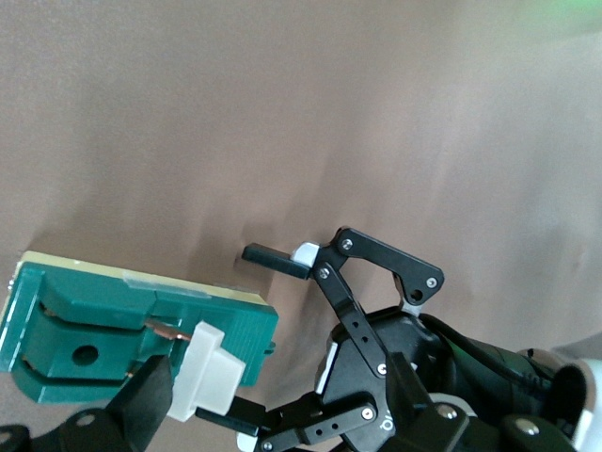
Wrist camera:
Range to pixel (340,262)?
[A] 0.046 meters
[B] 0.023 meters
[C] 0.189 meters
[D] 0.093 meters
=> C
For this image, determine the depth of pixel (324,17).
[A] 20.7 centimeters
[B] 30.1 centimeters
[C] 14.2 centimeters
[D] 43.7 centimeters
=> A
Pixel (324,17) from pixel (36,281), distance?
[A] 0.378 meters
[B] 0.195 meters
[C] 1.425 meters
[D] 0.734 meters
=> B
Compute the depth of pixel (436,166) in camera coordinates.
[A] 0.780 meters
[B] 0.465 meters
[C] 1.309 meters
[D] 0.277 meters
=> D
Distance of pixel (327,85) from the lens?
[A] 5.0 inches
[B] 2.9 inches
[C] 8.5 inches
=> C
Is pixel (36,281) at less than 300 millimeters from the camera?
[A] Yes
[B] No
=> A
